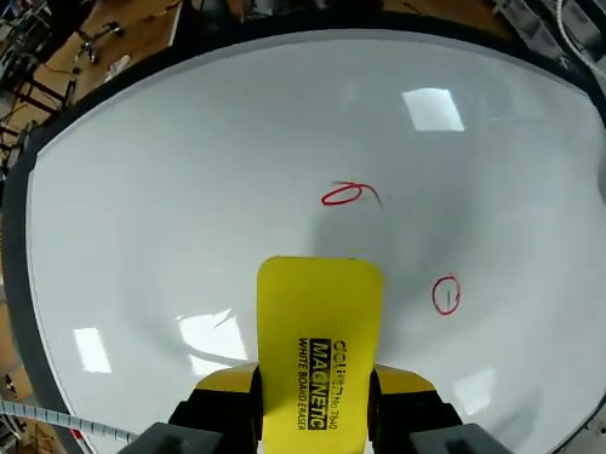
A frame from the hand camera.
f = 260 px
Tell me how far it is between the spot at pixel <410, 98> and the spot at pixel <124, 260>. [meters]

0.264 m.

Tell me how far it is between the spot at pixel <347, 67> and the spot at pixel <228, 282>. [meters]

0.190 m.

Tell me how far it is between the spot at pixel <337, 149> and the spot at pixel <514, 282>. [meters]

0.183 m.

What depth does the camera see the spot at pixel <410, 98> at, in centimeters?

17.4 cm.

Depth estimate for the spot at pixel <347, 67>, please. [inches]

7.0 in.

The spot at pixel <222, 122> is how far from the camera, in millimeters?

177 mm.

